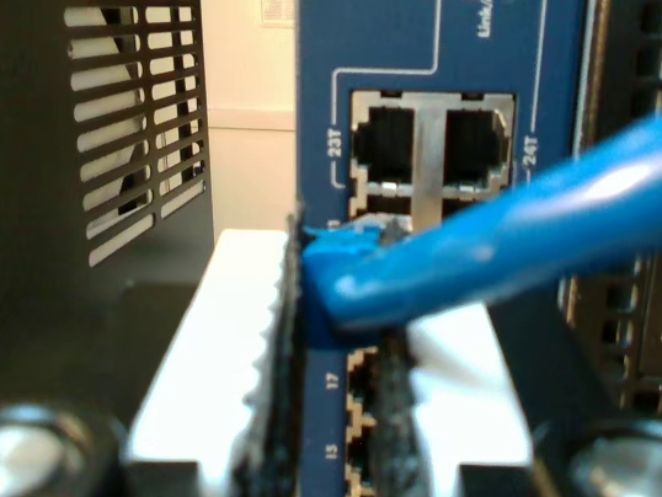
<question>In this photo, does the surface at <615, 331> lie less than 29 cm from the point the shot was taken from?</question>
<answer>Yes.</answer>
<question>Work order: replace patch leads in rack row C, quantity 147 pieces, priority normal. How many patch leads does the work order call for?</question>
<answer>147 pieces</answer>
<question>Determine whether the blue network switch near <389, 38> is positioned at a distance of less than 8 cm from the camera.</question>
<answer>No.</answer>
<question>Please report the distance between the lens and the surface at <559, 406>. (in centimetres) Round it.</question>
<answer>Around 7 cm.</answer>
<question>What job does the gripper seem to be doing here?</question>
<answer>It seems to be plugging in or unplugging a network cable.</answer>
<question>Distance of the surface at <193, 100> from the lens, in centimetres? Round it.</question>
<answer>It's 58 cm away.</answer>
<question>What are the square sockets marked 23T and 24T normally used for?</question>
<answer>Plugging in network cables</answer>
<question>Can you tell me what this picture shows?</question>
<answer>A gripper with white, dark-edged fingers holds a blue cable in front of a blue panel with network ports, with a slotted dark panel and a pale wall to the left.</answer>
